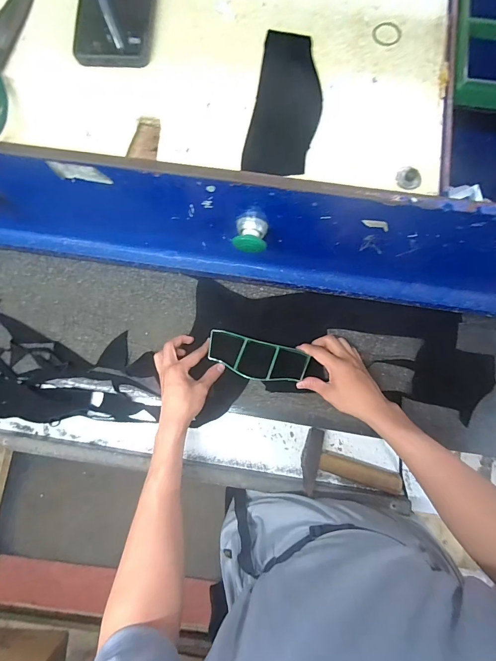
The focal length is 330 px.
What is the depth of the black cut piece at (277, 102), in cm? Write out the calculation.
Endpoints: (301, 35), (273, 175)
Real size ≈ 14.0 cm
Size in the image = √((301 − 273)² + (175 − 35)²) = 143 px
Depth = focal length × real size / size in the image = 330 × 14.0 / 143 = 32.3 cm
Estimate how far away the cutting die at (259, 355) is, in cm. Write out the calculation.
Endpoints: (208, 348), (305, 372)
Real size ≈ 16.7 cm
Size in the image = √((305 − 208)² + (372 − 348)²) = 100 px
Depth = focal length × real size / size in the image = 330 × 16.7 / 100 = 55.1 cm
